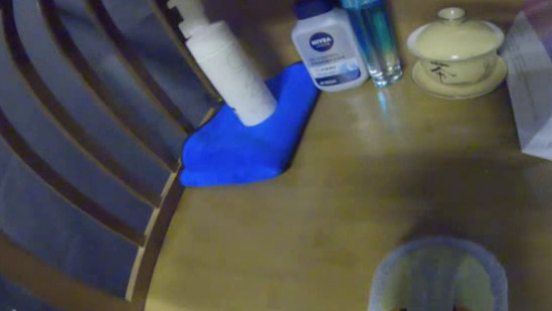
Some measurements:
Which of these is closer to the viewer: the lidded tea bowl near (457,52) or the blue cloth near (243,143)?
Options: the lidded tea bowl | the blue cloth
the lidded tea bowl
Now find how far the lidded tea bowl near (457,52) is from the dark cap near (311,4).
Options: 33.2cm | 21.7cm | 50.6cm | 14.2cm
14.2cm
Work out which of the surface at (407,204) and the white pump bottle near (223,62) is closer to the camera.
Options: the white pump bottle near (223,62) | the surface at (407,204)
the surface at (407,204)
